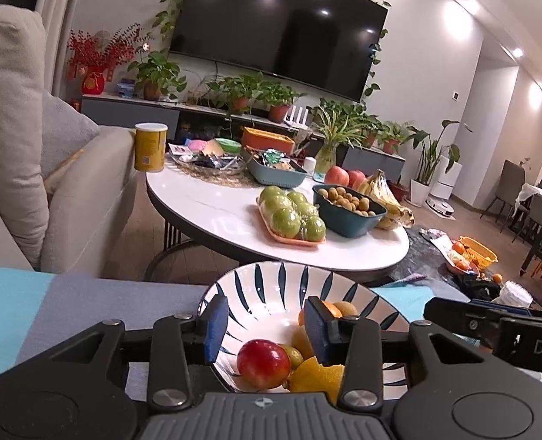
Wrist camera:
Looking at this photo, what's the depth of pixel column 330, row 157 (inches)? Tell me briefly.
Pixel column 330, row 157 sits about 47.3 inches away.
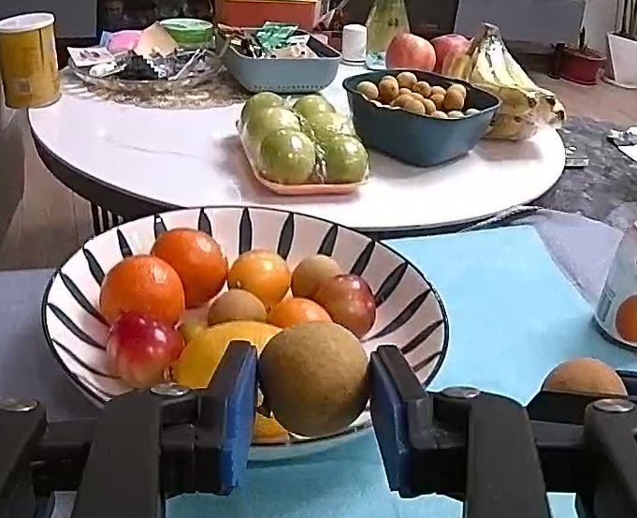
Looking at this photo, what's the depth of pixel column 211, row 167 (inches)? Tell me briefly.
Pixel column 211, row 167 sits about 30.9 inches away.
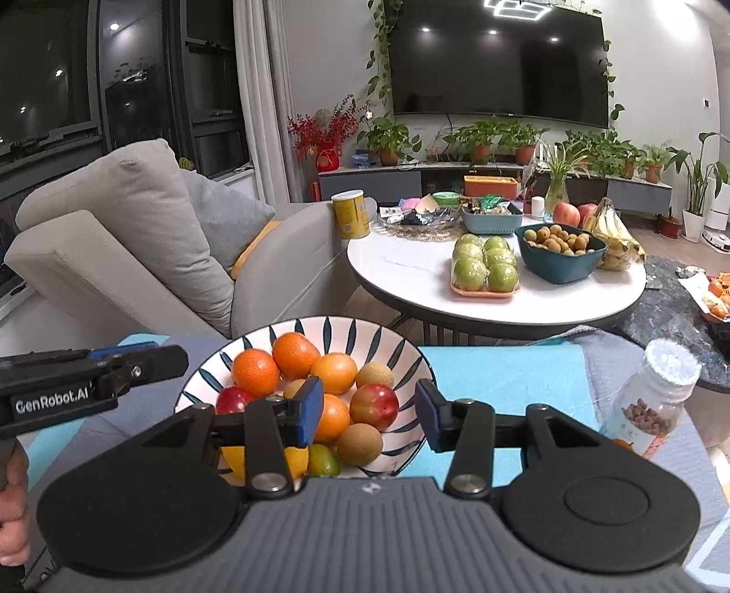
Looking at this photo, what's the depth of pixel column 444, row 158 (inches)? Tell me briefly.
Pixel column 444, row 158 sits about 84.5 inches away.
